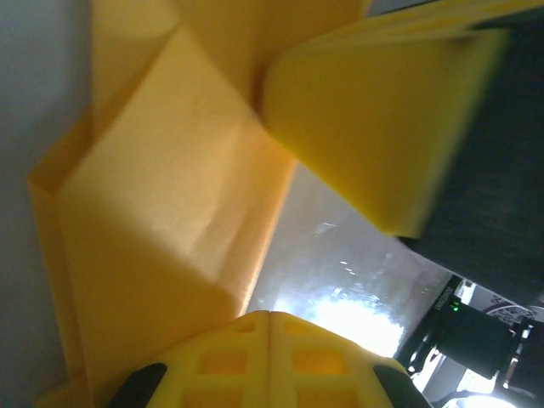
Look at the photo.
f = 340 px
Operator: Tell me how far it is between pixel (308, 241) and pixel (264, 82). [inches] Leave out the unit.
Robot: 2.3
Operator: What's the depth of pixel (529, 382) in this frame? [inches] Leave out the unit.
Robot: 11.7
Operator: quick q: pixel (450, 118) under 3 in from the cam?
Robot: Yes
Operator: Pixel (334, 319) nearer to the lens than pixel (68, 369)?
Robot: No
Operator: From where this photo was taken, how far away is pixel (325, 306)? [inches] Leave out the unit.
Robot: 5.5
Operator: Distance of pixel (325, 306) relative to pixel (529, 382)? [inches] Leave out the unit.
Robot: 11.3
